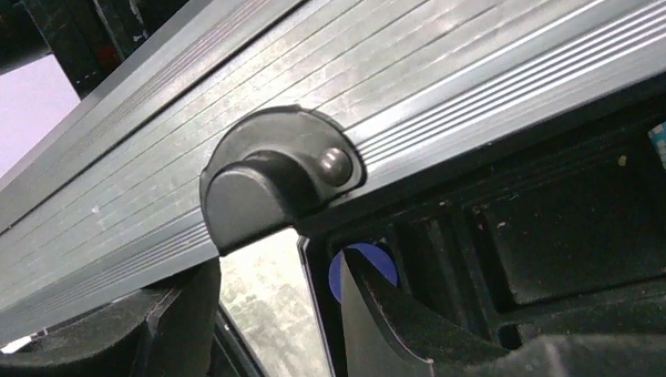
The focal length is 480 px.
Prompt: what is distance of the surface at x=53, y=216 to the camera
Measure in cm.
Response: About 11.6 cm from the camera.

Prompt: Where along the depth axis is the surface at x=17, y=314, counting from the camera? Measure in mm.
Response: It's roughly 132 mm from the lens.

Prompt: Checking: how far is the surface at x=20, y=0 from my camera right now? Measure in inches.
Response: The depth is 5.2 in.

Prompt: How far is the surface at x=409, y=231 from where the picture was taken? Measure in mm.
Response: Approximately 337 mm.

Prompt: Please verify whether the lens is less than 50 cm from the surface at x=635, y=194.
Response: Yes.

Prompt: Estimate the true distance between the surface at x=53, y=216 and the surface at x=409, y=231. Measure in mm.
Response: About 254 mm, straight-line.

